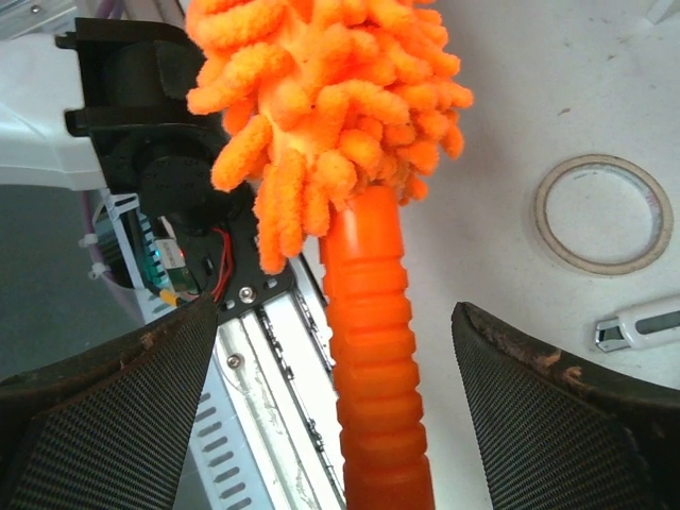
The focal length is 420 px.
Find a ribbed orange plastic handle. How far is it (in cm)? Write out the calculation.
Pixel: (384, 441)
Edges: (332, 356), (414, 346)
Apparent size = √((414 - 332)² + (356 - 346)²) = 83 px
Physical size ≈ 2.2 cm
Distance from the camera = focal length × physical size / apparent size = 420 × 2.2 / 83 = 11.1 cm
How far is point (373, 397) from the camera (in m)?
0.104
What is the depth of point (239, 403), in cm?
29.9
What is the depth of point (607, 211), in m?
0.306
